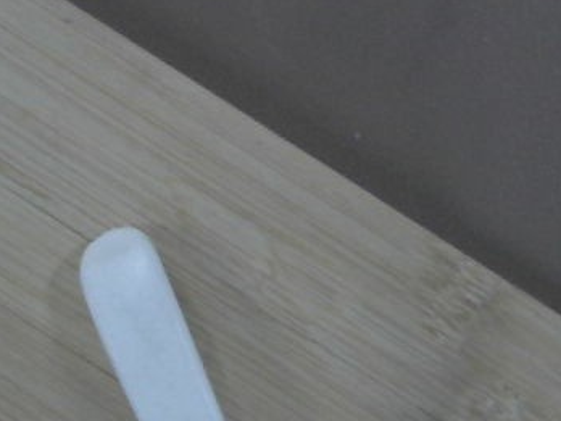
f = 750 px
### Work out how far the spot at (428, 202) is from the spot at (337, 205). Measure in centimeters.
2.7 cm

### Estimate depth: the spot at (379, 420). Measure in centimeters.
16.8 cm from the camera.

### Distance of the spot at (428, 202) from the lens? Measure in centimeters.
Depth: 18.0 cm.

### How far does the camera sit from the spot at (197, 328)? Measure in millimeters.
165 mm or so.

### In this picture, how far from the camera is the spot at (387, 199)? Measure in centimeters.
Approximately 18.0 cm.

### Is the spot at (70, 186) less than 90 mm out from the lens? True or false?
False

